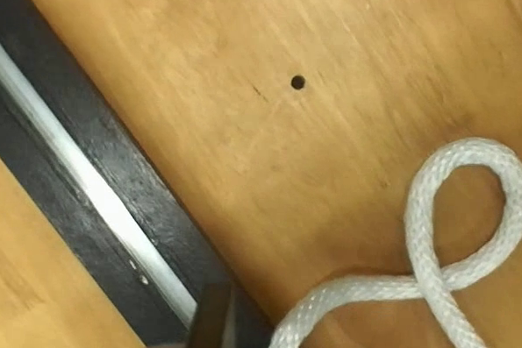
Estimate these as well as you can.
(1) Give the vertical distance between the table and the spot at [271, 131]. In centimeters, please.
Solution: 0.0
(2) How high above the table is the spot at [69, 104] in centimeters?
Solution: 5.5
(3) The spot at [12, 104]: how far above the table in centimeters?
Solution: 5.5
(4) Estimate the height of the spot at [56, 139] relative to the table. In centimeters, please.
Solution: 5.5
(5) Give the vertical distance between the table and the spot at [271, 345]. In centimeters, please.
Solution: 6.3
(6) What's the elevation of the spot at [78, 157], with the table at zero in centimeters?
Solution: 5.5
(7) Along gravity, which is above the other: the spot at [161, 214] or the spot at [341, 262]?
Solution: spot at [161, 214]
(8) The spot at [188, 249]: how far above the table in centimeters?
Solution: 5.5
